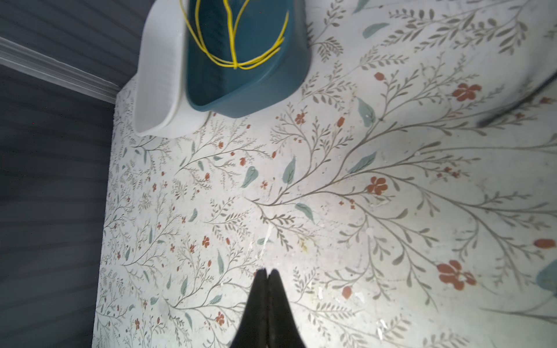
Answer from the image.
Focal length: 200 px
As for the surface at x=214, y=240 and the surface at x=495, y=122, the farther away is the surface at x=214, y=240.
In camera coordinates, the surface at x=493, y=232 has a depth of 13.1 centimetres.
The estimated depth of the surface at x=197, y=268 from the camera is 30.0 centimetres.
The surface at x=276, y=315 has a depth from the camera of 6.5 centimetres.
By my estimate, the surface at x=158, y=88 is 39.4 centimetres from the camera.
Looking through the camera, the surface at x=192, y=273 is about 30.5 centimetres away.
